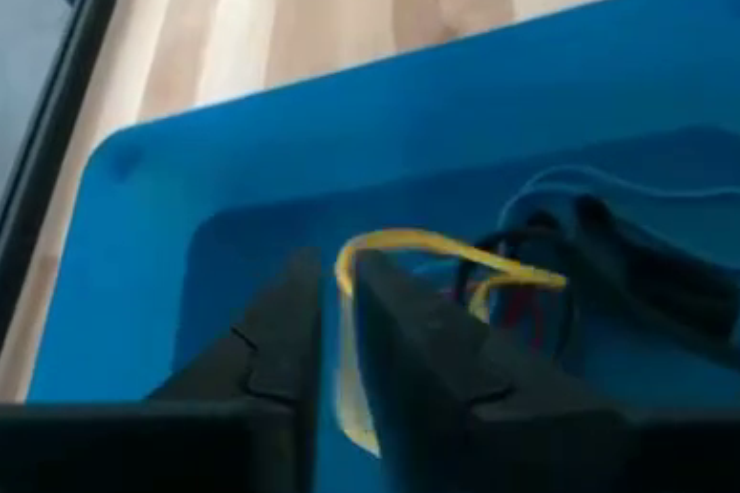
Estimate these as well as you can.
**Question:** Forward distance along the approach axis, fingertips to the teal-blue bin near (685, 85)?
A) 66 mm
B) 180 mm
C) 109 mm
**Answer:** C)

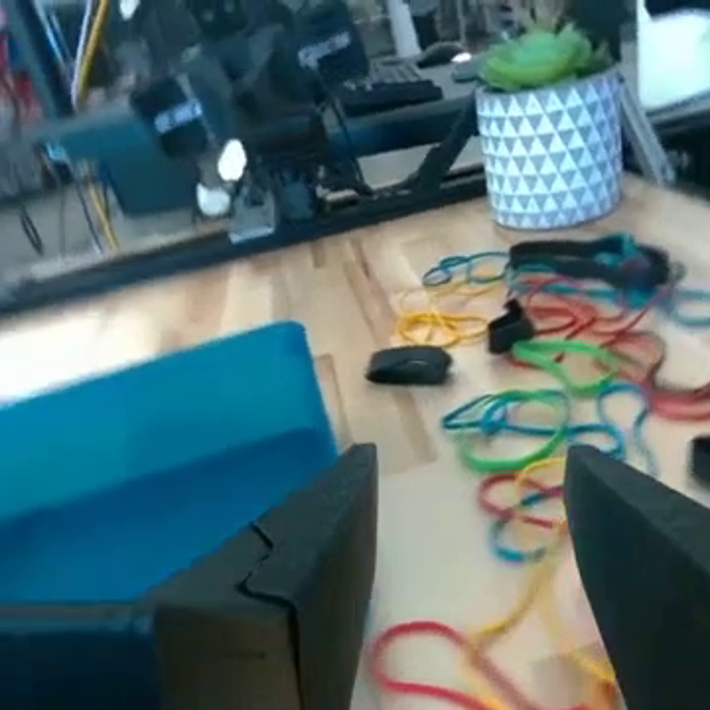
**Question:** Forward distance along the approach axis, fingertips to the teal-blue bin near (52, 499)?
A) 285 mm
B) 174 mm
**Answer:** B)

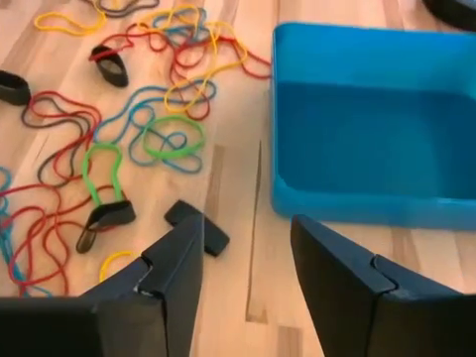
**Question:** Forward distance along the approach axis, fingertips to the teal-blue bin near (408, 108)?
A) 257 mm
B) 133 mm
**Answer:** A)

